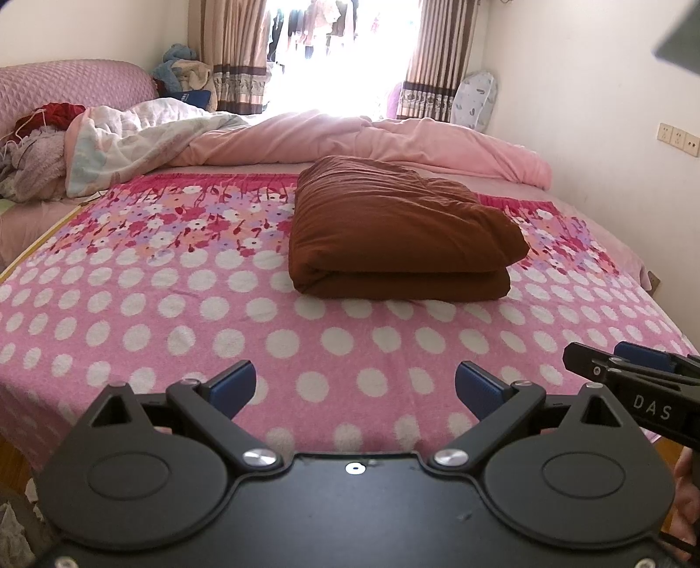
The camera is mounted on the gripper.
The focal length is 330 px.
Q1. What's the depth of point 504,32 in this frame? Use a full sentence.
A1. The camera is separated from point 504,32 by 1927 millimetres.

Q2. how far is point 224,122 from point 263,278 in real life
Use a full sentence.
A2. The estimated distance from point 224,122 to point 263,278 is 866 millimetres.

Q3. Please report the distance between the lens and point 464,176. Use a full sentence.
A3. The distance between the lens and point 464,176 is 1049 millimetres.

Q4. What distance is point 224,122 from the camera at? Use a full sentence.
A4. The depth of point 224,122 is 977 millimetres.

